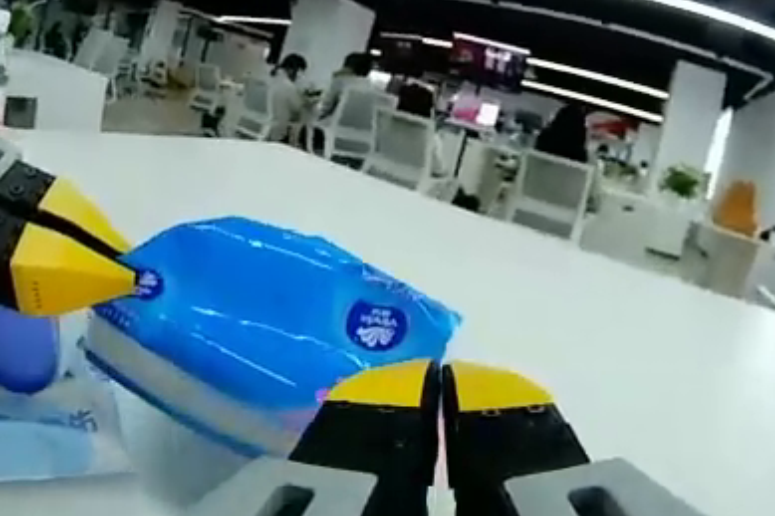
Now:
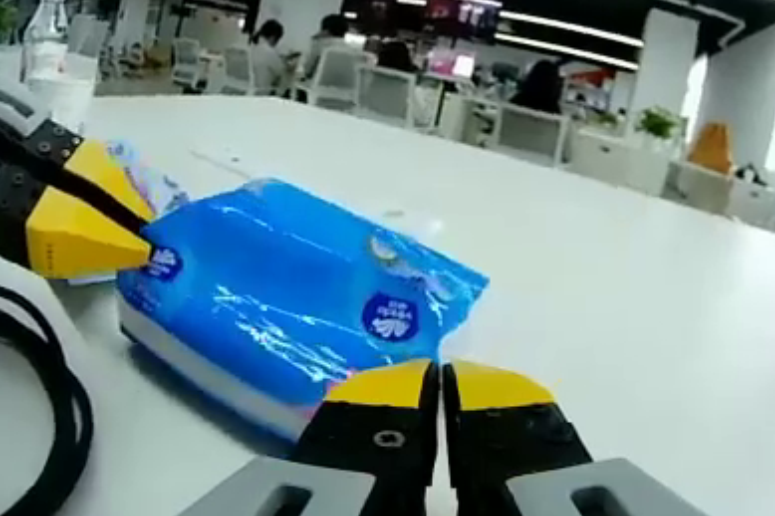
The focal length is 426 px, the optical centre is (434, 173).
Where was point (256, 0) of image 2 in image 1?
[282, 31]
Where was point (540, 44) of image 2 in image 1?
[565, 93]
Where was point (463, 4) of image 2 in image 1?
[489, 50]
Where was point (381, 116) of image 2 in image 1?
[394, 166]
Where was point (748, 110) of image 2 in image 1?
[774, 168]
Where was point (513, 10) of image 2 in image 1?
[539, 57]
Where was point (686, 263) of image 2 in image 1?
[737, 401]
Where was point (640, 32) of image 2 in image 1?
[666, 84]
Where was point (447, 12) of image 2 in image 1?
[472, 57]
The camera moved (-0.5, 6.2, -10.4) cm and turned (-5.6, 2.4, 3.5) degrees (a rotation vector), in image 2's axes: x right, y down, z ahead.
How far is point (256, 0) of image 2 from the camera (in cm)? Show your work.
Same point in image 1: (282, 31)
Lens distortion: too large to triangulate
Depth by eye ≈ 467.3 cm
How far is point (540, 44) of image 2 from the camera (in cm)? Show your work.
Same point in image 1: (565, 93)
Lens distortion: small
Without the rotation = (565, 93) rotated by (5.6, -2.4, -3.5) degrees = (542, 43)
Shift in x = 542 − 540 = 2 px, too small to triangulate
Depth by eye ≈ 501.8 cm
